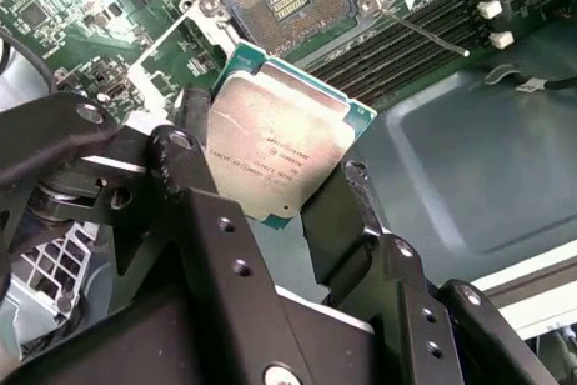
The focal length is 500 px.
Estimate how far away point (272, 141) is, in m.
0.148
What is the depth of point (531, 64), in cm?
26.2
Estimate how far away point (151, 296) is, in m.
0.077
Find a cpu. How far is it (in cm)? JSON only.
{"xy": [279, 151], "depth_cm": 14.9}
